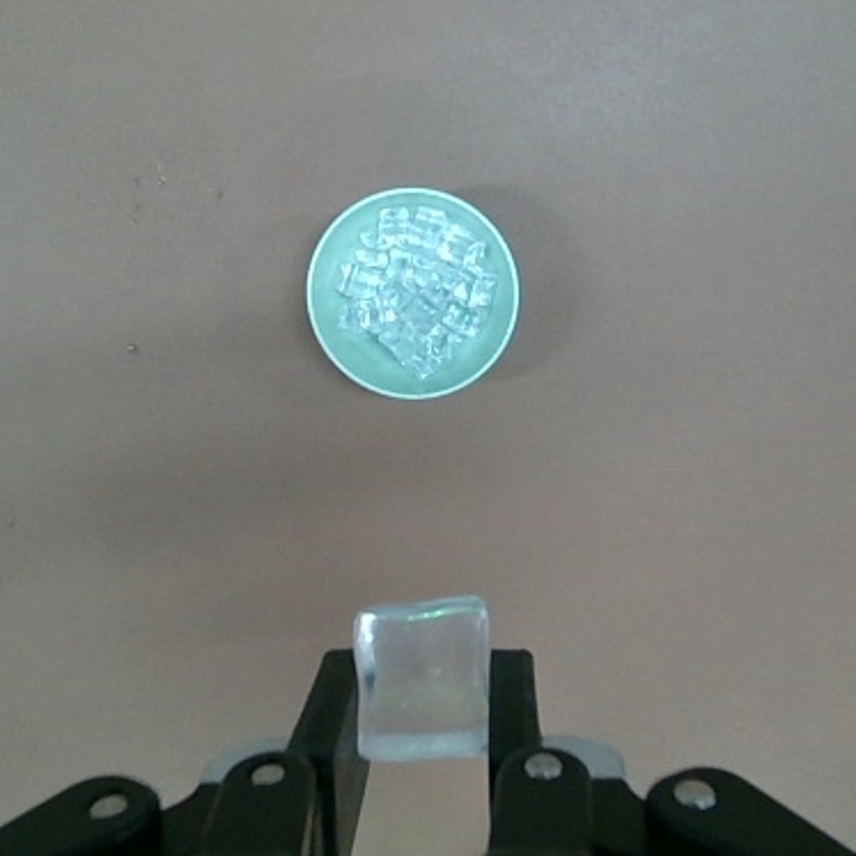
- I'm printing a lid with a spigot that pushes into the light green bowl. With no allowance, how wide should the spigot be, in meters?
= 0.12
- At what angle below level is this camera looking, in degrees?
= 73
